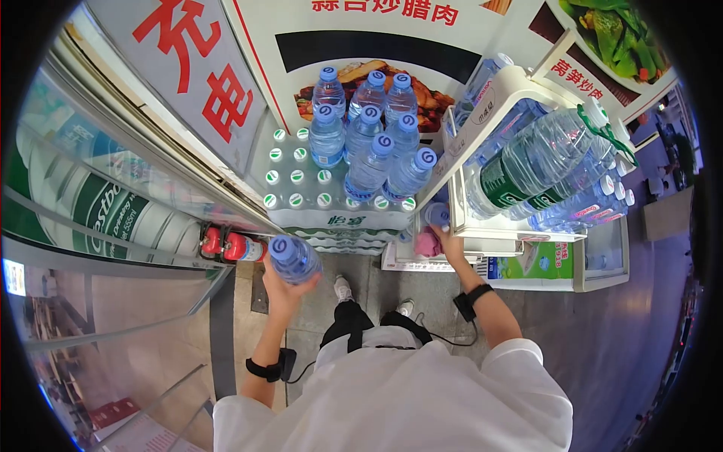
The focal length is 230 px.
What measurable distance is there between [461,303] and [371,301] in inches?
39.50

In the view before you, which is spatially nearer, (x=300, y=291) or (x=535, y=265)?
(x=300, y=291)

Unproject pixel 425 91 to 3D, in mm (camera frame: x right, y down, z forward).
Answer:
(146, -286, 412)

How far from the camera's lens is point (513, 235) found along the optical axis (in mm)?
420

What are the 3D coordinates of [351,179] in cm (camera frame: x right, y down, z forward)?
(-0.8, -9.2, 44.1)

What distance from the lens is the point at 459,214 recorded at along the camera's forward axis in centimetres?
42.1

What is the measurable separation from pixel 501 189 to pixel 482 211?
14.7 cm

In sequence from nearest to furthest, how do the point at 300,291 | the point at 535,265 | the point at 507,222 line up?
the point at 300,291 < the point at 507,222 < the point at 535,265

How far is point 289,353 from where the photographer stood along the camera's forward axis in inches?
15.74

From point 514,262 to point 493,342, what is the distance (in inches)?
30.37

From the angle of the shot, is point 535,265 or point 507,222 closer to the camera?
point 507,222

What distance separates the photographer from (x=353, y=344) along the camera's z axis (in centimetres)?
43.7

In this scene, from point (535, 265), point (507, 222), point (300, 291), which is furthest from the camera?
point (535, 265)

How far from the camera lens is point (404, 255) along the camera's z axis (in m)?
1.007

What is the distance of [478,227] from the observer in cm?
41.4

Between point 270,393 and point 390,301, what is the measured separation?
3.803ft

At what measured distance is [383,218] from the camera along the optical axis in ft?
1.836

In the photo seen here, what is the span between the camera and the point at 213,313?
136.0cm

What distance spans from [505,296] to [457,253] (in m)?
1.382

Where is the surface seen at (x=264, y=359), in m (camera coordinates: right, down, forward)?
(-0.161, 0.231, 0.337)

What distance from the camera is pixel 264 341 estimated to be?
34.8cm

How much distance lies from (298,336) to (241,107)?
4.466 feet
